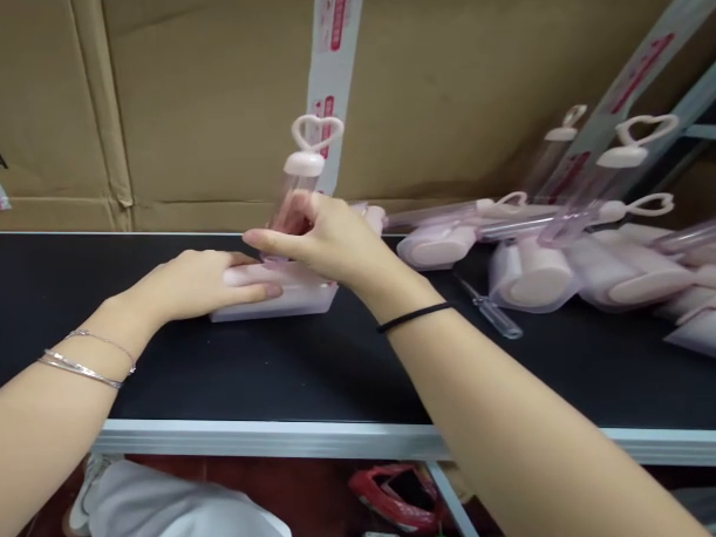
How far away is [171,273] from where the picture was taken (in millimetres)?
249

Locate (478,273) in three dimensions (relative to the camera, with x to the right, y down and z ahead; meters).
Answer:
(0.121, 0.012, 0.517)

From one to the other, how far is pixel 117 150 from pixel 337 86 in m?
0.262

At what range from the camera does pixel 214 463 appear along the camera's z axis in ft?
2.665

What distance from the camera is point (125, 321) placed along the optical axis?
0.200m

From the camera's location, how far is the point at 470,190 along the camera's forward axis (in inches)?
23.91

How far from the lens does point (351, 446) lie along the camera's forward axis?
0.234 meters

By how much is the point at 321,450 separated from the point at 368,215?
388mm

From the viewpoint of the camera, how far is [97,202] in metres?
0.433

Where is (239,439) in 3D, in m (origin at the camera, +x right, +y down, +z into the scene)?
(-0.065, 0.137, 0.205)

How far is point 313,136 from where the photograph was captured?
493 mm

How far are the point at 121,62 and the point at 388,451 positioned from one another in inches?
20.94

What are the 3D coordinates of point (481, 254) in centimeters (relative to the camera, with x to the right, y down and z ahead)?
(12.7, -1.7, 54.0)

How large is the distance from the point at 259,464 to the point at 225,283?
2.851ft

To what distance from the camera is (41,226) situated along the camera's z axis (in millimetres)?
415

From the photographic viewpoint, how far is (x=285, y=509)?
2.521ft
